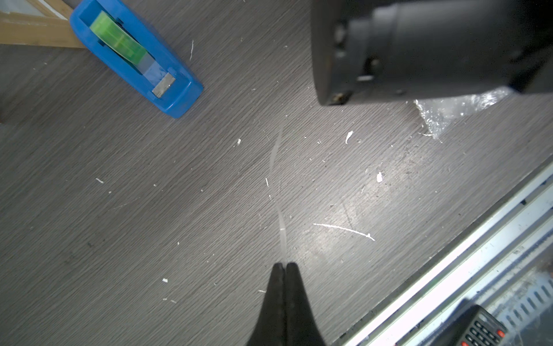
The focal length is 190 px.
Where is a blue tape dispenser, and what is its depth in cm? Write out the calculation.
Pixel: (127, 45)
Endpoints: (118, 74), (155, 31)
Size in pixels = sqrt((155 - 118)^2 + (74 - 31)^2) = 57 px
Physical size: about 5.4 cm
Distance = focal length * physical size / size in pixels = 190 * 5.4 / 57 = 18.0 cm
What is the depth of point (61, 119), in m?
0.233
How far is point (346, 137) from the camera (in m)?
0.235
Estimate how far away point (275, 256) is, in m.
0.237
